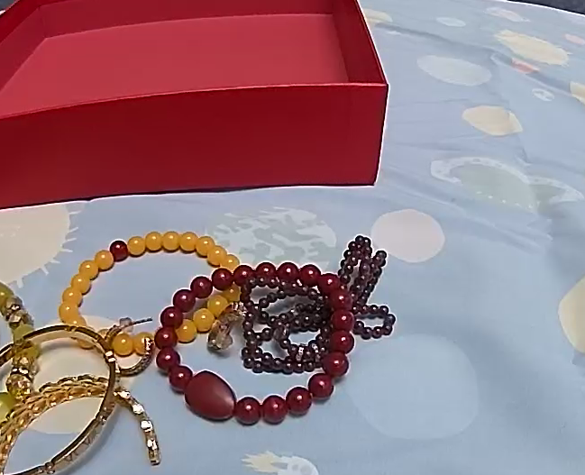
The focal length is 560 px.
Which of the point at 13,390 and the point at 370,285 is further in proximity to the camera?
the point at 370,285

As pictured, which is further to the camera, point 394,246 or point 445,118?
point 445,118

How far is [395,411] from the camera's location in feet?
0.532

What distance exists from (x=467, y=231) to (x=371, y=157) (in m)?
0.051

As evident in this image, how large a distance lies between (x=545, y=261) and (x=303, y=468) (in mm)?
131

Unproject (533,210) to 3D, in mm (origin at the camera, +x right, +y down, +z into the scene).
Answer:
(107, -16, 236)

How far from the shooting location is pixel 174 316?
0.180 metres

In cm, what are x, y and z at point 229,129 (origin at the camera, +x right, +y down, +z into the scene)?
(-2.6, -4.5, 22.6)

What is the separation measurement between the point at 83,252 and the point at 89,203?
0.109 ft

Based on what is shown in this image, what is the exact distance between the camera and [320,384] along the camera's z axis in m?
0.161

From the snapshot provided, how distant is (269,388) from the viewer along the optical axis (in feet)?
0.555

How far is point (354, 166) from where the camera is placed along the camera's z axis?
0.789 feet

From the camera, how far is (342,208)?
23.6 centimetres

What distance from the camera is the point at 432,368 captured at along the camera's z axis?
17.4 centimetres

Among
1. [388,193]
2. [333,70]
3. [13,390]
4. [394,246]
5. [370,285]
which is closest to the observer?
[13,390]

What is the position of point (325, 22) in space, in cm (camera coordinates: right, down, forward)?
(2.3, -16.7, 40.7)

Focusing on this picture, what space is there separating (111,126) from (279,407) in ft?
0.442

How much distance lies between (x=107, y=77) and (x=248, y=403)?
265mm

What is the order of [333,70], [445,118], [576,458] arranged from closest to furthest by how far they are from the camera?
[576,458] → [445,118] → [333,70]

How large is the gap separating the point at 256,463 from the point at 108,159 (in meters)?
0.145

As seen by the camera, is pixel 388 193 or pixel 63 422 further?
pixel 388 193

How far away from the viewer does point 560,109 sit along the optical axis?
12.49 inches

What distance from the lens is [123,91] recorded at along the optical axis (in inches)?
12.91
